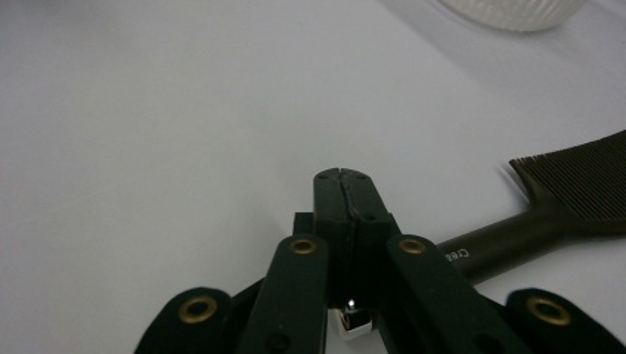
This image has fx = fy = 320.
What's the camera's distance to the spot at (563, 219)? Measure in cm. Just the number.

13.7

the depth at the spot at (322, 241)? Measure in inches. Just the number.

2.7

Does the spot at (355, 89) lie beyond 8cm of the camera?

yes

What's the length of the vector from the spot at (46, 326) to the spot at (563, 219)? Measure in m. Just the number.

0.205

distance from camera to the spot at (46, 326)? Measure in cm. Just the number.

11.1

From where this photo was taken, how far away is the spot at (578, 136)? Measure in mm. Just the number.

181

